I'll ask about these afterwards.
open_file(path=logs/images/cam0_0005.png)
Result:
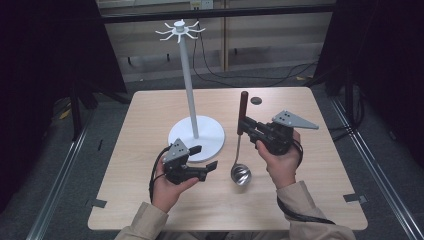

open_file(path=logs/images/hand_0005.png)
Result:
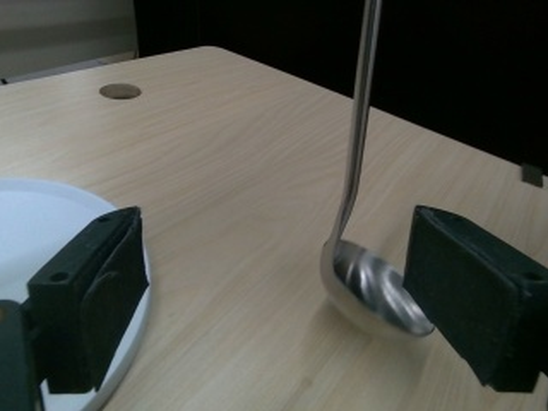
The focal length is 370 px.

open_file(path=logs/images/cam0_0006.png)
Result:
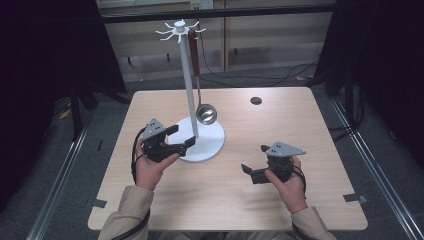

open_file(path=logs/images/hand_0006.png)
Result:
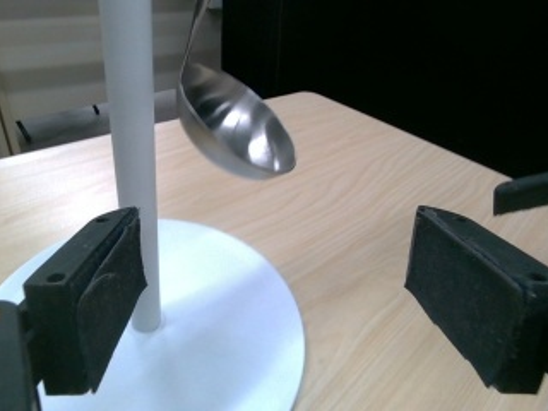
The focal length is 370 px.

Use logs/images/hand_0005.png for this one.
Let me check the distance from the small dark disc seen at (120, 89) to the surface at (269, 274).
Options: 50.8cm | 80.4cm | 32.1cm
32.1cm
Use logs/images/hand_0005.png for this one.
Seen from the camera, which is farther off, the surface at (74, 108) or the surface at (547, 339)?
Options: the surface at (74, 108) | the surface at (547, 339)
the surface at (74, 108)
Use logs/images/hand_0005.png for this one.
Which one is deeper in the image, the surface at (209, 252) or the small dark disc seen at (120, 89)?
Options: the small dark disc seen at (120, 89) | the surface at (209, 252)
the small dark disc seen at (120, 89)
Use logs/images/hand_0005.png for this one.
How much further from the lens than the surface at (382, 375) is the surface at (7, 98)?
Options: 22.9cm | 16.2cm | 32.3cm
16.2cm
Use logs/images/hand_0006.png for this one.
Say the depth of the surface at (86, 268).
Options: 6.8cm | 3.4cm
6.8cm
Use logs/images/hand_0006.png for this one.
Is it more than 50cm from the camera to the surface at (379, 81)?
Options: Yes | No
Yes
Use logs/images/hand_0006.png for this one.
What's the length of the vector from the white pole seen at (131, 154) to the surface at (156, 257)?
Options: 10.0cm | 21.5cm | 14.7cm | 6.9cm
6.9cm
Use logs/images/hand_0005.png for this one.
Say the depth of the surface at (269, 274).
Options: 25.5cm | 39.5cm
25.5cm
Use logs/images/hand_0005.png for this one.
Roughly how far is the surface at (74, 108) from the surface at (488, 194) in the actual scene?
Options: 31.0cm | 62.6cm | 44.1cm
44.1cm
